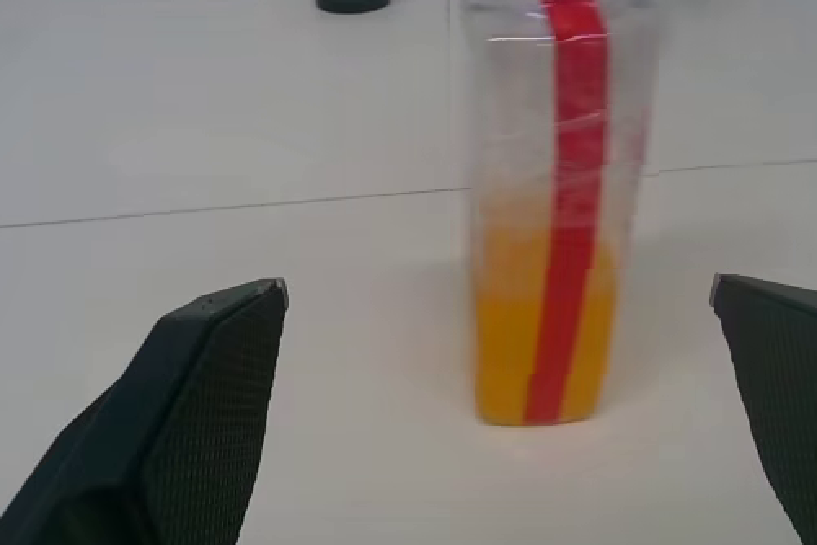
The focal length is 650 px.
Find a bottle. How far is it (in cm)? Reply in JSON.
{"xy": [560, 23], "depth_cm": 14.1}
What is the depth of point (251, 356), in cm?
8.6
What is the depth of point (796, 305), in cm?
8.2
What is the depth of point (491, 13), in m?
0.148
